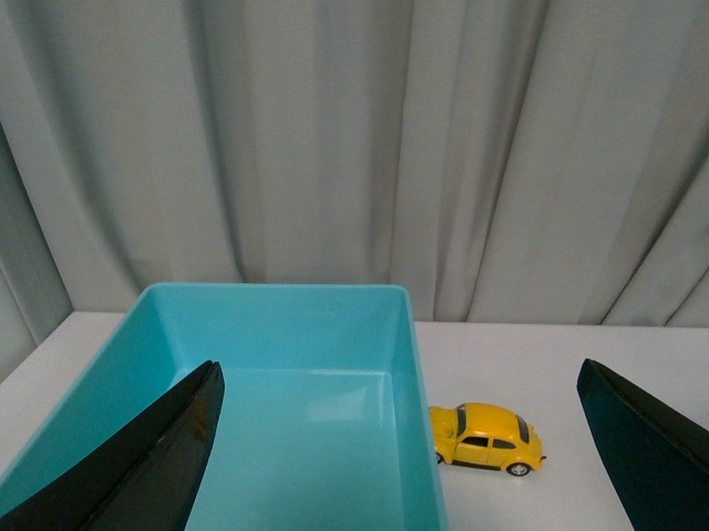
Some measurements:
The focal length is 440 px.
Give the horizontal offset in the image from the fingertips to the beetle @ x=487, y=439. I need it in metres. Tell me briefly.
0.096 meters to the right, roughly.
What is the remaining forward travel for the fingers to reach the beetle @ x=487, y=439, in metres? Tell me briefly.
About 0.154 meters along the axis.
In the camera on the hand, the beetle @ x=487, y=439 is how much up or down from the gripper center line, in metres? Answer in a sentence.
I'd say 0.216 meters down.
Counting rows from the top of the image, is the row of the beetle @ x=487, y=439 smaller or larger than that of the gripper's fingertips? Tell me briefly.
The row number is larger for the beetle @ x=487, y=439.
